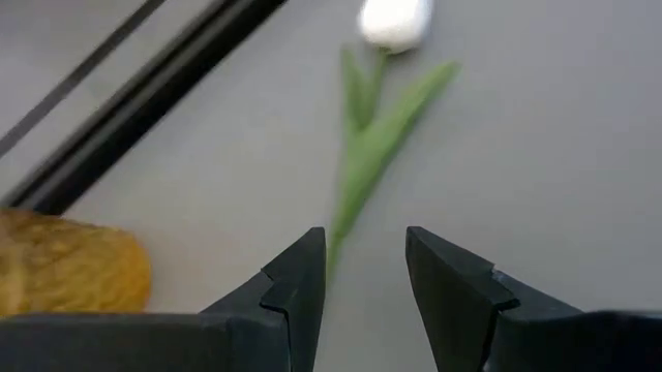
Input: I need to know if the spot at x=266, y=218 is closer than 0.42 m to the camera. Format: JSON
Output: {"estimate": true}
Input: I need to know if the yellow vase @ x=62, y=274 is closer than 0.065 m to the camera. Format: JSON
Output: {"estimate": false}
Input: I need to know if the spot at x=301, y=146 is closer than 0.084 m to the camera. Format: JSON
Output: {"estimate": false}
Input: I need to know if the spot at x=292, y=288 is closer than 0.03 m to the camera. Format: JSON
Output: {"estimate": false}
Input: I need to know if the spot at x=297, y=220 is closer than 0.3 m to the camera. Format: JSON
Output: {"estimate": true}
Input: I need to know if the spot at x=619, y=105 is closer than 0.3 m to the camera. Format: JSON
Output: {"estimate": true}
